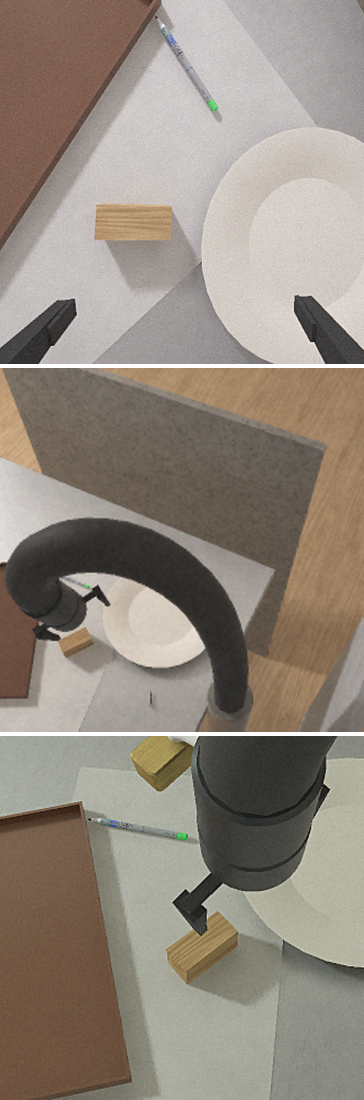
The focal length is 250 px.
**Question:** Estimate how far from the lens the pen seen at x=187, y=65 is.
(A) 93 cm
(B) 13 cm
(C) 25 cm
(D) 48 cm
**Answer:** C

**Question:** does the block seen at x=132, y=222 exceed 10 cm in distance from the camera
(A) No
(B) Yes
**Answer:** B

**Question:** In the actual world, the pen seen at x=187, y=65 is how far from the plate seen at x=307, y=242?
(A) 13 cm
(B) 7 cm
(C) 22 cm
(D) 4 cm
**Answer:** C

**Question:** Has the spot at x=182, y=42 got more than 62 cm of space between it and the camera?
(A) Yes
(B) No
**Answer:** B

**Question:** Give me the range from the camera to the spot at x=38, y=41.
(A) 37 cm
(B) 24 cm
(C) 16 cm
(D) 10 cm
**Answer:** B

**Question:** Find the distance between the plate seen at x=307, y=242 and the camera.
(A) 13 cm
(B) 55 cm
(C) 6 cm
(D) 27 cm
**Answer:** D

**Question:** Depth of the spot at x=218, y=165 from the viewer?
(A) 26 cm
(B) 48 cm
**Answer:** A

